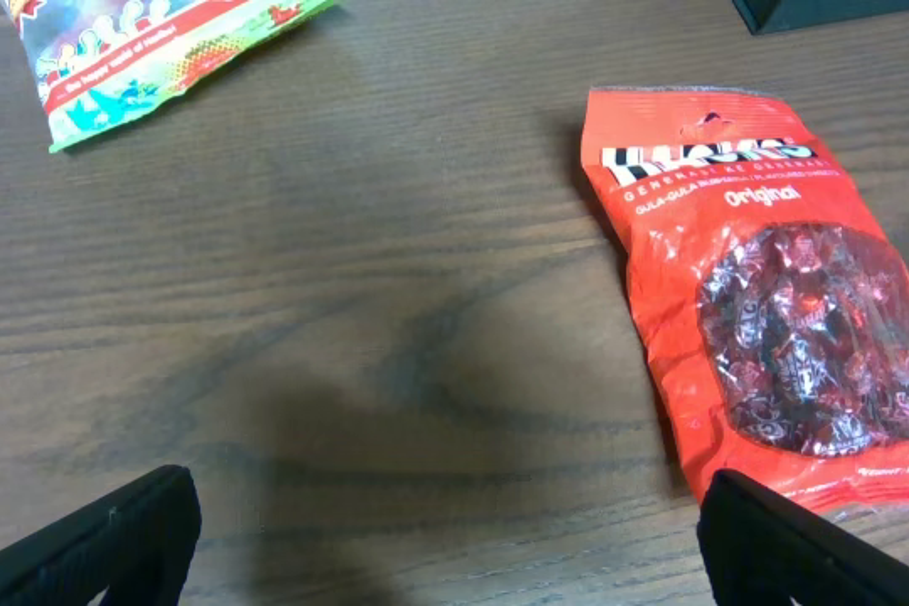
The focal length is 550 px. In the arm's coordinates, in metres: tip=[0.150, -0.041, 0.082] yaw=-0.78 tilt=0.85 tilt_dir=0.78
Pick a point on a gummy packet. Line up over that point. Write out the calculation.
Gummy packet: at (813, 389)
Going straight down, the gripper lands at: (436, 512)
Error right in the image ≈ 0.119 m
Error up in the image ≈ 0.036 m
Image right, in the arm's axes = (cos(yaw), sin(yaw)) = (cos(-0.78), sin(-0.78)) = (0.711, -0.703)
Image up, in the arm's axes = (-sin(yaw), cos(yaw)) = (0.703, 0.711)
Move = error right × image right + error up × image up = 0.119 × (0.711, -0.703) + 0.036 × (0.703, 0.711) = (0.110, -0.058) m
Goal = tip + move = (0.150, -0.041) + (0.110, -0.058) = (0.260, -0.099) m
Distance to move = √(0.110² + (-0.058)²) = 0.124 m
Lined up already (within 0.02 m)? 0.124 ≥ 0.02, so no
